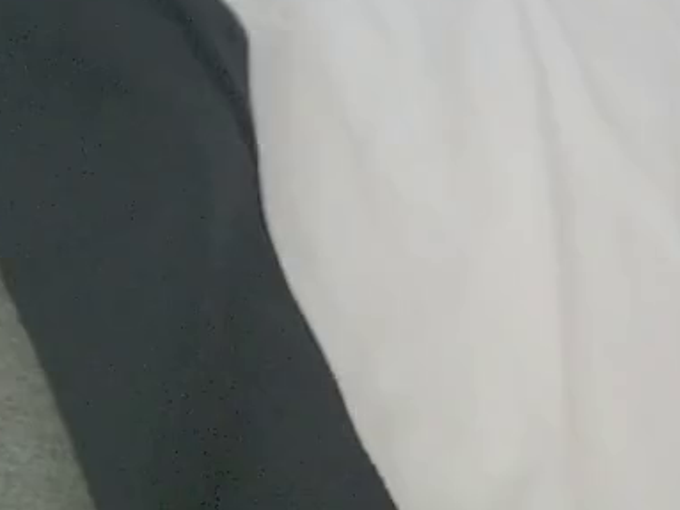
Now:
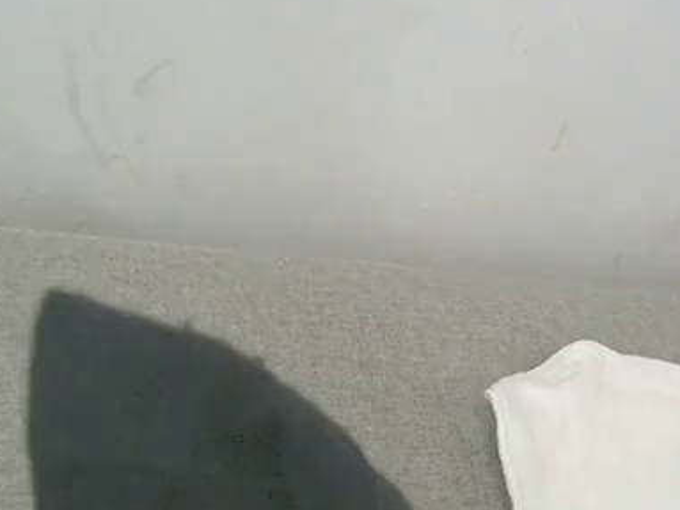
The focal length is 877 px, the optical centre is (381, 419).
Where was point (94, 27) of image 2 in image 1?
out of view
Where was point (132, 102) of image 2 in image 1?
out of view
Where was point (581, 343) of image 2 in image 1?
out of view
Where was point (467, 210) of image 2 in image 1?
out of view
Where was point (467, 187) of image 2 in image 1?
out of view
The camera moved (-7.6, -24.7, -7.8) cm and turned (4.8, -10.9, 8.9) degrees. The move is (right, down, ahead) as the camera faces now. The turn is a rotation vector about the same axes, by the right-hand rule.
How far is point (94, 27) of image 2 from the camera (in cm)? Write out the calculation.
Match in image 1: out of view, so can't triangulate
Depth ≈ 41.1 cm
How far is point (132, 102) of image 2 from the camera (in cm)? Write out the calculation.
Match in image 1: out of view, so can't triangulate
Depth ≈ 45.0 cm
